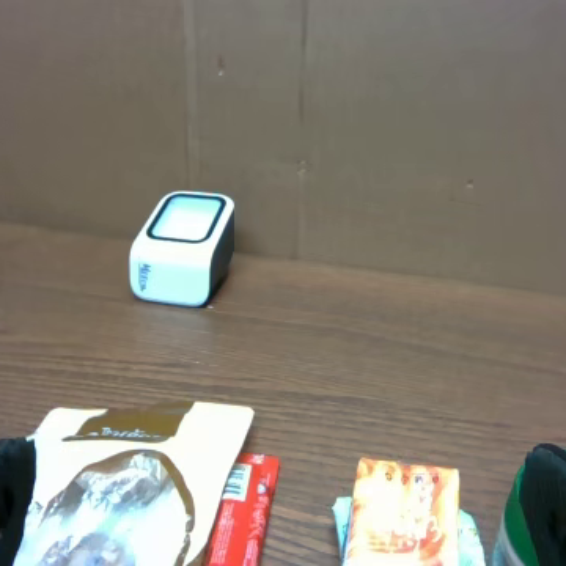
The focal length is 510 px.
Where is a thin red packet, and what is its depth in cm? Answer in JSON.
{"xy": [244, 511], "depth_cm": 29.2}
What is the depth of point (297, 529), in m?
0.295
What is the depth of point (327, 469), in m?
0.337
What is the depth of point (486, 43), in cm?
50.3
